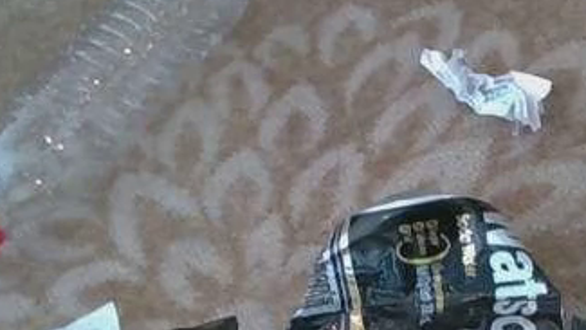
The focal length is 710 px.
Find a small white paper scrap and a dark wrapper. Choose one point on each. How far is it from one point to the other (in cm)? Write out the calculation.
Small white paper scrap: at (487, 85), depth ~ 34.8 cm
Dark wrapper: at (426, 316), depth ~ 24.0 cm
Gap in the image plane ~ 9.9 cm
Depth gap = 34.8 - 24.0 = 10.8 cm
Straight-line distance = sqrt(gap in the image plane**2 + depth gap**2) = sqrt(9.9**2 + 10.8**2) = 14.7 cm
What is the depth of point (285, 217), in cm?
33.9
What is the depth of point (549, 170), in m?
0.319
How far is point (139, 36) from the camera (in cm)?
39.1
